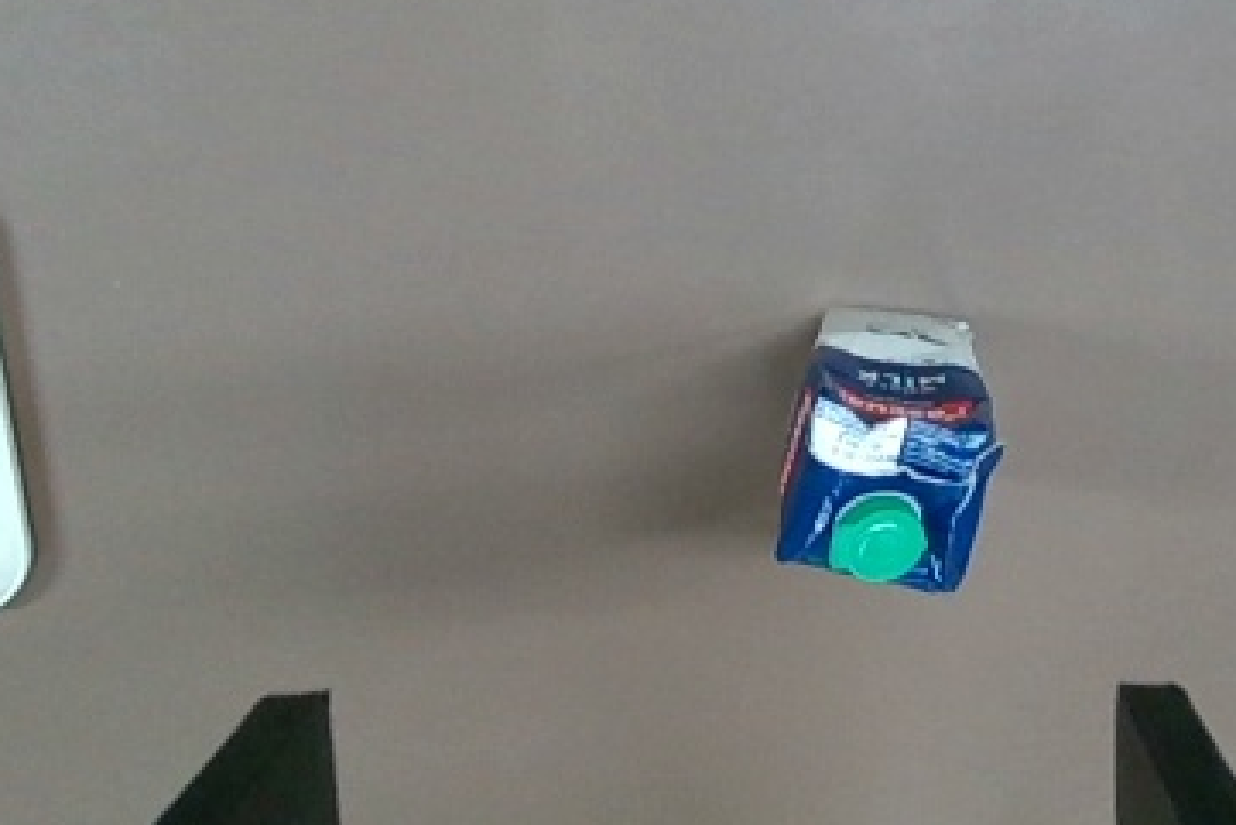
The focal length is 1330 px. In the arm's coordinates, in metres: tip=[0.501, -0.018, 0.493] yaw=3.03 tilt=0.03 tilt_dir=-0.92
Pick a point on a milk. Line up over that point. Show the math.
Milk: at (898, 491)
Going straight down, the gripper lands at: (804, 256)
Offset right in the image ≈ 0.036 m
Offset up in the image ≈ -0.060 m
Image right, in the arm's axes = (cos(yaw), sin(yaw)) = (cos(3.03), sin(3.03)) = (-0.994, 0.111)
Image up, in the arm's axes = (-sin(yaw), cos(yaw)) = (-0.111, -0.994)
Move = offset right × image right + offset up × image up = 0.036 × (-0.994, 0.111) + (-0.060) × (-0.111, -0.994) = (-0.029, 0.064) m
Target = tip + move = (0.501, -0.018) + (-0.029, 0.064) = (0.472, 0.046) m
Length of the move = √((-0.029)² + 0.064²) = 0.070 m
Lined up to begin with (within 0.02 m)? 0.070 ≥ 0.02, so no
